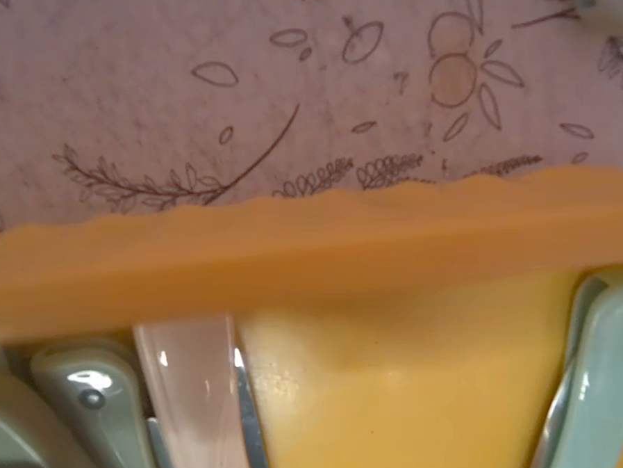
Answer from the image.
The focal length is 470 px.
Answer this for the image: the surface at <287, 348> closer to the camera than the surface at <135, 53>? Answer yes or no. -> no
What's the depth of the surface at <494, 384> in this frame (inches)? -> 5.3
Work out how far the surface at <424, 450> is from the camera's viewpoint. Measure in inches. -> 5.4
